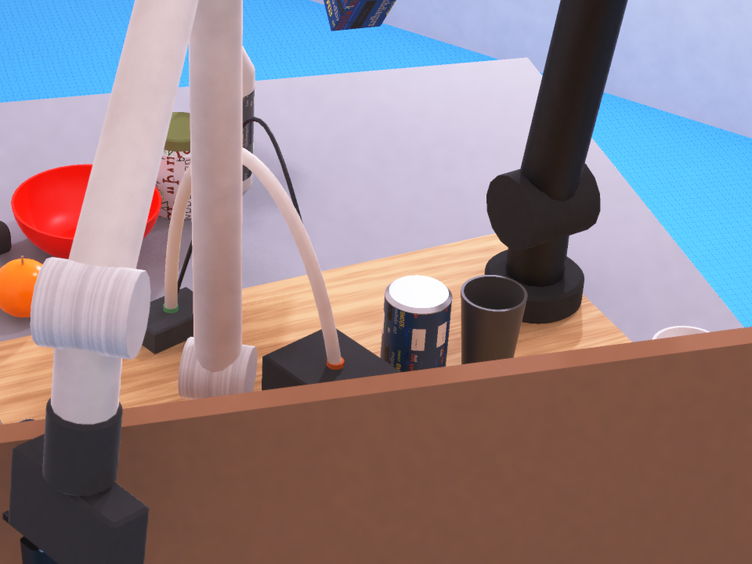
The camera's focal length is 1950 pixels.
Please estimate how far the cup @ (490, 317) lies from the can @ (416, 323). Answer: 0.08 m
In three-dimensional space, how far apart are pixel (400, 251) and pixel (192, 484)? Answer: 0.87 m
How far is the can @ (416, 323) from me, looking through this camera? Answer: 1.88 m
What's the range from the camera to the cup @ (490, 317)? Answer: 1.90 m
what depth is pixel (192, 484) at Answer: 1.35 m
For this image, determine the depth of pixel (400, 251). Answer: 2.19 m
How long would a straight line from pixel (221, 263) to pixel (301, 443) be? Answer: 0.27 m
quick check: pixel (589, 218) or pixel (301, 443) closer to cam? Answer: Pixel (301, 443)
